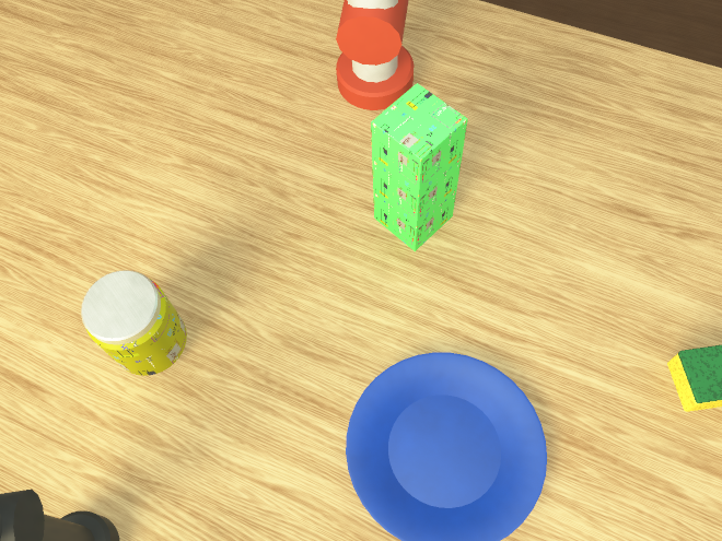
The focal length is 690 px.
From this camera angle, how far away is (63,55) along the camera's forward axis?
104.0 cm

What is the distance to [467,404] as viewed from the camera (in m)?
0.775

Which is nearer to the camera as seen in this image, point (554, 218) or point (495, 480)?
point (495, 480)

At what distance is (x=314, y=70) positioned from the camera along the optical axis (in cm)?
100.7

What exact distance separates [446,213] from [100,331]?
1.403 feet

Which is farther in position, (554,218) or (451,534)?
(554,218)

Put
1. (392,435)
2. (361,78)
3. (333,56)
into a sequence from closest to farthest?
(392,435)
(361,78)
(333,56)

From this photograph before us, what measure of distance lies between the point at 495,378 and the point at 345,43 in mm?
450

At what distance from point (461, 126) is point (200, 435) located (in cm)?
44.1

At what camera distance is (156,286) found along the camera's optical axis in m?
0.753

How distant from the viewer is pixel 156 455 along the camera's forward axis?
765mm

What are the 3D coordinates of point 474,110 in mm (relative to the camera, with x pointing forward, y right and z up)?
(962, 156, 221)

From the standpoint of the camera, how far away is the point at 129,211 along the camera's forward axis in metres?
0.910

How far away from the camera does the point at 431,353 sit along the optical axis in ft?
2.585

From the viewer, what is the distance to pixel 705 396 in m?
0.734

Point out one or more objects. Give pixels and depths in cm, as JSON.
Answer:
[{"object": "jar", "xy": [134, 322], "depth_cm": 71.5}, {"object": "plate", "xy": [446, 451], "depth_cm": 75.2}, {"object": "box", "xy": [416, 164], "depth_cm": 70.7}]

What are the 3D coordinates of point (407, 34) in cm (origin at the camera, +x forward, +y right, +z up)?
(103.1, 6.9, 35.1)

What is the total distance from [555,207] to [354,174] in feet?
0.858
